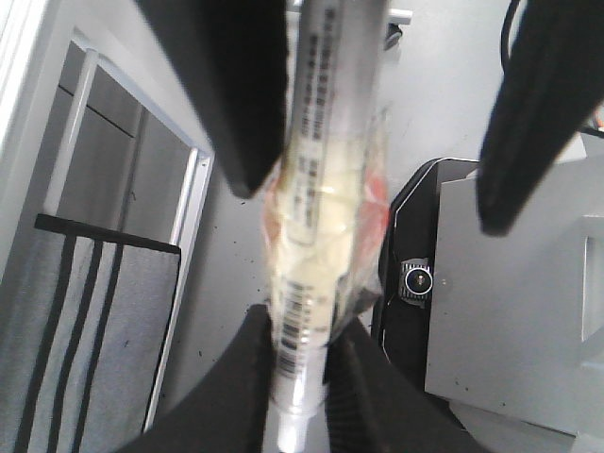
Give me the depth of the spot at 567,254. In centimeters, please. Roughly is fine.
51 cm

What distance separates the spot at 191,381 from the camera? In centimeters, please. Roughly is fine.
100 cm

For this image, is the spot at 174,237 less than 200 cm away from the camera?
Yep

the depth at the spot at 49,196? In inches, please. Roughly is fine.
14 in

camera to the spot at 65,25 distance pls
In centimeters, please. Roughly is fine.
31 cm

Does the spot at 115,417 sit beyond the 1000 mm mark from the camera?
Nope

